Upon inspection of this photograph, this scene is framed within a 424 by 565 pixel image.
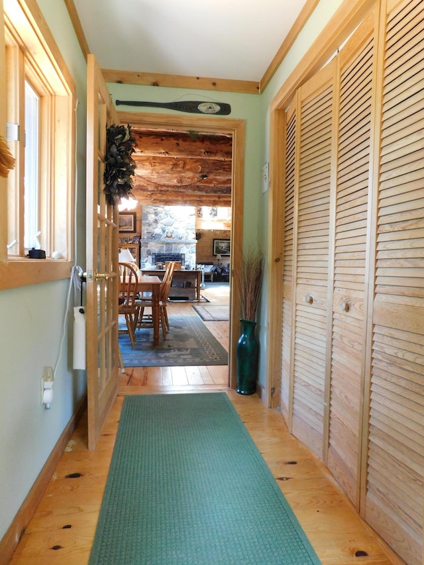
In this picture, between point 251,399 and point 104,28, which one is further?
point 251,399

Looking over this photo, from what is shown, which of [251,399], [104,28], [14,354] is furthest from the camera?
[251,399]

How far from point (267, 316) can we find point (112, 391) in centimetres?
117

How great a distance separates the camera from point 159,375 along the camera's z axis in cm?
288

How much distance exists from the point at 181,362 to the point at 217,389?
0.75 m

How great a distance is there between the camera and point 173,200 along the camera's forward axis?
28.4ft

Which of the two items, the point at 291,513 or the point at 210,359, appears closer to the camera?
the point at 291,513

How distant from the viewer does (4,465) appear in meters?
1.08

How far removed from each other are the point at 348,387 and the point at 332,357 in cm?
17

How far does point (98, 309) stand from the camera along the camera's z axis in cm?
187

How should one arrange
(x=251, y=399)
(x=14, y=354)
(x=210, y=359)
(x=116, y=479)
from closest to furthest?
(x=14, y=354)
(x=116, y=479)
(x=251, y=399)
(x=210, y=359)

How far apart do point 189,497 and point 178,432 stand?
1.78 ft

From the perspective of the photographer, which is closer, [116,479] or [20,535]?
[20,535]

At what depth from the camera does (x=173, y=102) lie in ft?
8.19

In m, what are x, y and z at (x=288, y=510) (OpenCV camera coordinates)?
(0.31, 0.91, 1.33)

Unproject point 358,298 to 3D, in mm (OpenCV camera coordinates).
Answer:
(594, 65, 1346)

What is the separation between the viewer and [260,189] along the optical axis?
258 centimetres

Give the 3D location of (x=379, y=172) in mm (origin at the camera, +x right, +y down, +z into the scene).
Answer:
(610, -401, 1207)

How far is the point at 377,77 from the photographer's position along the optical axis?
1211mm

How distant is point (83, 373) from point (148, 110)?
76.7 inches

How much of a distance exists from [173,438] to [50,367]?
0.79 meters

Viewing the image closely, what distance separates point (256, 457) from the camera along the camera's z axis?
1689mm

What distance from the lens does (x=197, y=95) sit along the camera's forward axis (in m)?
2.52
